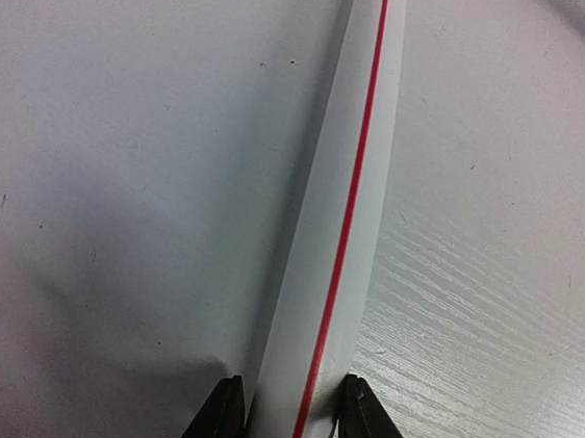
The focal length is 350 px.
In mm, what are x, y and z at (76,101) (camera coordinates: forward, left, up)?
(115, 84, 45)

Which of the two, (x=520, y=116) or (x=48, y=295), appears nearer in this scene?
(x=48, y=295)

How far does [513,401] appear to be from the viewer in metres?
0.102

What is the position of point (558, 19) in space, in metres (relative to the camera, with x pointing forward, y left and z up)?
(0.167, -0.181, 0.135)

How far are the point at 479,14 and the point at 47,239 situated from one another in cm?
22.3

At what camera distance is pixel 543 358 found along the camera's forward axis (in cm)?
10.7

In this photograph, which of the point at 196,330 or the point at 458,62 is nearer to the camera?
the point at 196,330

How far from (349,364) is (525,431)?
84 mm

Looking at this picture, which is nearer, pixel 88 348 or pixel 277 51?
pixel 88 348

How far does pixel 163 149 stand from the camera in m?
0.113

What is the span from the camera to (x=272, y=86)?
0.123 metres

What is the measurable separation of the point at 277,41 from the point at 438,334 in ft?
0.405

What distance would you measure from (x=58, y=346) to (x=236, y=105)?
0.336 feet

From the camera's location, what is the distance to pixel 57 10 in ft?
0.411

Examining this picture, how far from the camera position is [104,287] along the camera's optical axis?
10.0 centimetres

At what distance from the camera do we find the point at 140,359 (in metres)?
0.095

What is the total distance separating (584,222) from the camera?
12.5 cm

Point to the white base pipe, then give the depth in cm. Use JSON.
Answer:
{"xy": [337, 219], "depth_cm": 10.2}
